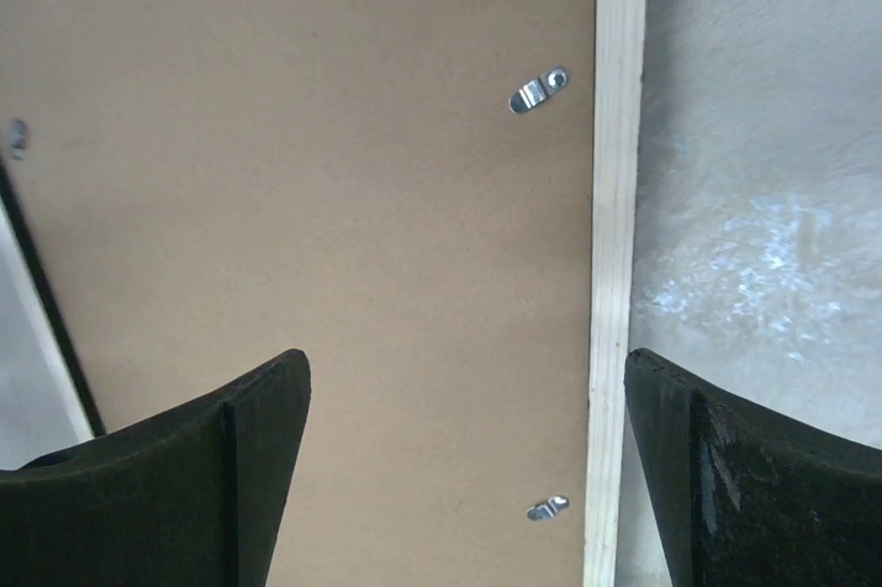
> Should the end effector go left or right so it's aligned with the small metal clip located at (540, 89)?
a: right
b: left
a
> Tell me how much farther the gripper must advance to line up with the small metal clip located at (540, 89).
a: 104 millimeters
b: 69 millimeters
c: 234 millimeters
d: 156 millimeters
a
